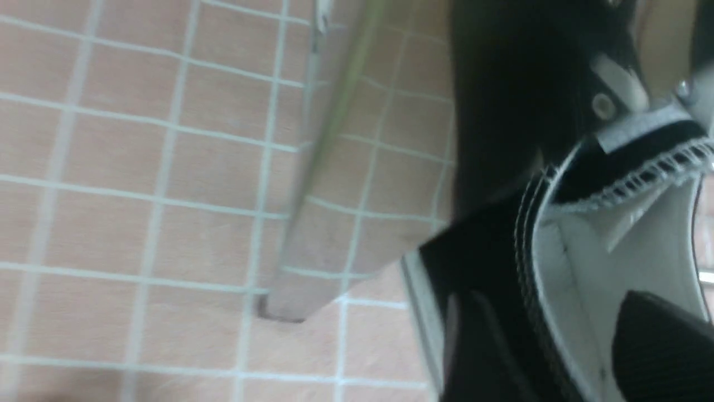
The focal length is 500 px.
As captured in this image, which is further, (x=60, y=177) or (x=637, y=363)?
(x=60, y=177)

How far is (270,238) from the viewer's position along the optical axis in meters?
0.26

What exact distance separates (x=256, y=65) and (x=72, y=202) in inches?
4.61

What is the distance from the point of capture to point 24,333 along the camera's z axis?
0.718 feet

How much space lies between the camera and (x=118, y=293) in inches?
9.14

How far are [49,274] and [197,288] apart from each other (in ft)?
0.21

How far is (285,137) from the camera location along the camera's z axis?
273 mm

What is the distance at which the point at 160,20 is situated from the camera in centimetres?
27.4

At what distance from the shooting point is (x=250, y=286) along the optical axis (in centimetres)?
24.7

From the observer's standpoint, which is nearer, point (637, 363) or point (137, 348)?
point (637, 363)

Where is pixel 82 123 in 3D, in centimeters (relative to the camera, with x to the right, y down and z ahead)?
(-13.6, -4.1, 24.9)

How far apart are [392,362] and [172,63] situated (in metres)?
0.20

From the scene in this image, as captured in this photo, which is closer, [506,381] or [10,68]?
[506,381]

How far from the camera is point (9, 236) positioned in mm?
227

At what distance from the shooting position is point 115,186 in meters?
0.24

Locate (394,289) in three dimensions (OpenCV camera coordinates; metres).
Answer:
(0.019, 0.043, 0.266)

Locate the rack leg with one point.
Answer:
[334,168]

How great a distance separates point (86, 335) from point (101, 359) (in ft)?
0.04
